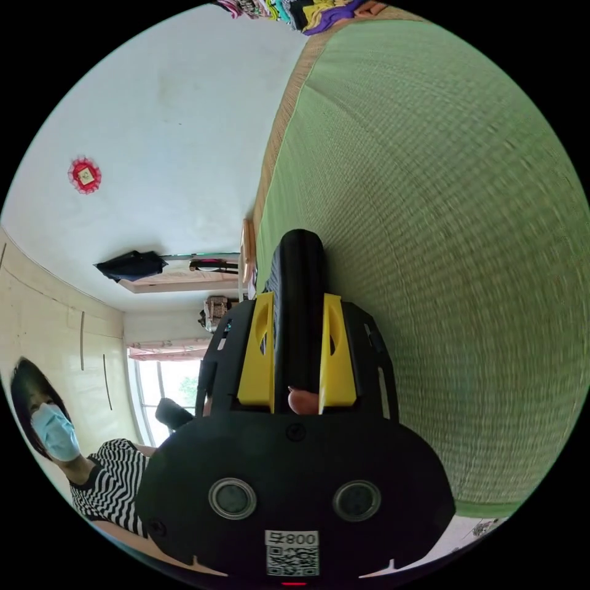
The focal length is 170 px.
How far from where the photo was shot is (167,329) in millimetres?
4077

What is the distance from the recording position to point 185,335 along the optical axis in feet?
13.97

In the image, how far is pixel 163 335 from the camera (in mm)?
4000

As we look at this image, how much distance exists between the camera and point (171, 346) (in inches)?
157.65

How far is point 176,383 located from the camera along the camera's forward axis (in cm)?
398.0

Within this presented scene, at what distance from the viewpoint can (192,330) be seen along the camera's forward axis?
4358mm

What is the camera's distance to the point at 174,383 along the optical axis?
13.035ft

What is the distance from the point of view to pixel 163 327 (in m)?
4.04
